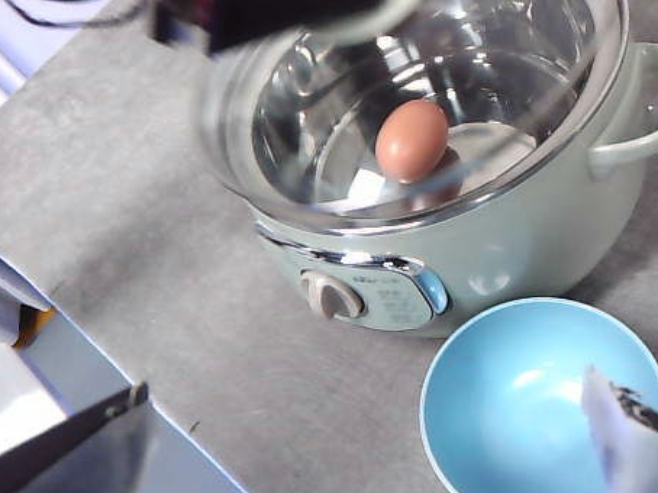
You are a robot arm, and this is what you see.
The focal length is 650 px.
Does the lid at (x=509, y=58) sit left of your fingertips? Write 1 for yes and 0 for no.
0

Which way must the egg at (x=410, y=141) move to reach the lid at (x=509, y=58), left or right?
Right

With the steamer at (x=552, y=238) as reference, answer right or left: where is the egg at (x=410, y=141) in the image?
Left

